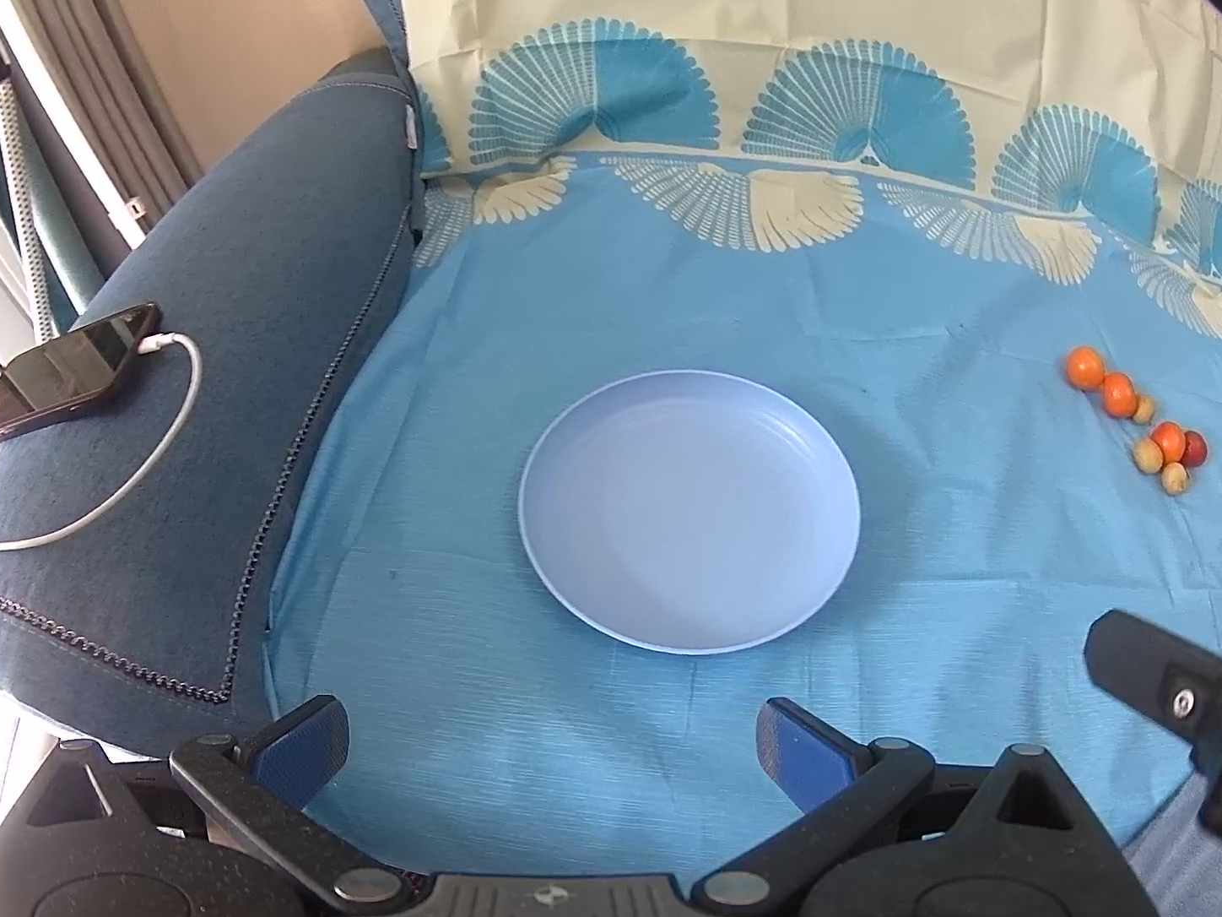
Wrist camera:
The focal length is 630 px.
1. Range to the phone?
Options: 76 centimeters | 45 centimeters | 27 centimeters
27 centimeters
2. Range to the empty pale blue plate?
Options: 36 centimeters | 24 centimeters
36 centimeters
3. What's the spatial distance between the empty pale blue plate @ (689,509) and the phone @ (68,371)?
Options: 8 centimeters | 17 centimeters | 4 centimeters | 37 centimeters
37 centimeters
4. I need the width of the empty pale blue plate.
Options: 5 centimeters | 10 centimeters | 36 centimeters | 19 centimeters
19 centimeters
